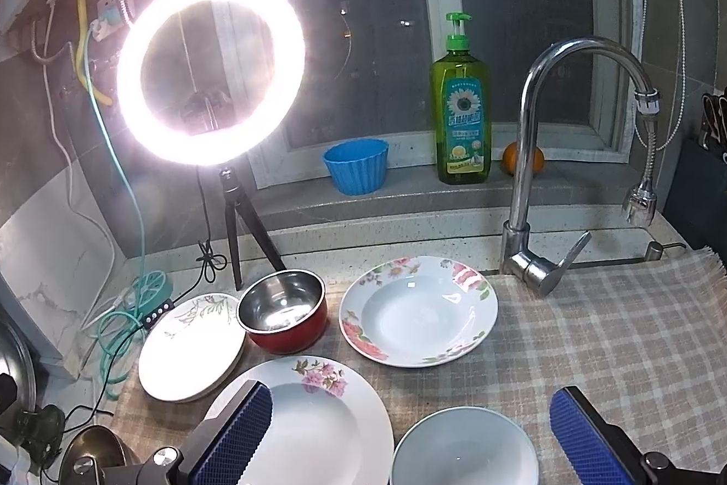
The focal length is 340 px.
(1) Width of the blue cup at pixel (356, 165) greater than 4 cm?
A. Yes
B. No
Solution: A
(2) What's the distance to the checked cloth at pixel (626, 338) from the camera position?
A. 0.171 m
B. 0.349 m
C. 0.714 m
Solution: B
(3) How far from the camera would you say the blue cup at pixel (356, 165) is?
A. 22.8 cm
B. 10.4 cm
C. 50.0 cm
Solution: C
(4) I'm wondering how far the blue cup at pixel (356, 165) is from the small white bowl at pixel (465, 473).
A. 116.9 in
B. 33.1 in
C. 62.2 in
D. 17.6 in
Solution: D
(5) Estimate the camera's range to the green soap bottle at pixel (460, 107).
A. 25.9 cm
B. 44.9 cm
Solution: B
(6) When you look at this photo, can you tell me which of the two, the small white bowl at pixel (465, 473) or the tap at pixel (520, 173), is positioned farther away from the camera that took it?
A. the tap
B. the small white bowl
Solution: A
